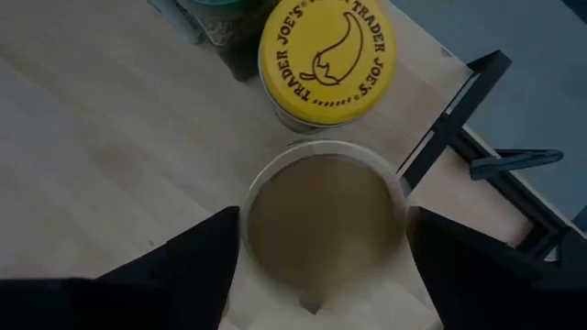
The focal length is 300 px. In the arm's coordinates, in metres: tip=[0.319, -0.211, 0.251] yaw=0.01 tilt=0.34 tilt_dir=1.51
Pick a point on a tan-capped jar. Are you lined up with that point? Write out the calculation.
Tan-capped jar: pixel (323, 215)
Where the gripper would land: (325, 217)
Offset right in the image ≈ -0.001 m
Offset up in the image ≈ 0.000 m
Image right, in the arm's axes = (cos(yaw), sin(yaw)) = (cos(0.01), sin(0.01)) = (1.000, 0.010)
Image up, in the arm's axes = (-sin(yaw), cos(yaw)) = (-0.010, 1.000)
Move = offset right × image right + offset up × image up = -0.001 × (1.000, 0.010) + 0.000 × (-0.010, 1.000) = (-0.001, 0.000) m
New position = tip + move = (0.319, -0.211) + (-0.001, 0.000) = (0.318, -0.211) m
Distance to move = √((-0.001)² + 0.000²) = 0.001 m
Lined up (within 0.02 m)? 0.001 < 0.02, so yes
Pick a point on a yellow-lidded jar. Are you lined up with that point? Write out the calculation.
Yellow-lidded jar: pixel (326, 56)
Where the gripper would land: (325, 217)
Offset right in the image ≈ 0.000 m
Offset up in the image ≈ 0.056 m
Image right, in the arm's axes = (cos(yaw), sin(yaw)) = (cos(0.01), sin(0.01)) = (1.000, 0.010)
Image up, in the arm's axes = (-sin(yaw), cos(yaw)) = (-0.010, 1.000)
Move = offset right × image right + offset up × image up = 0.000 × (1.000, 0.010) + 0.056 × (-0.010, 1.000) = (-0.001, 0.056) m
New position = tip + move = (0.319, -0.211) + (-0.001, 0.056) = (0.318, -0.155) m
Distance to move = √((-0.001)² + 0.056²) = 0.056 m
Lined up (within 0.02 m)? 0.056 ≥ 0.02, so no
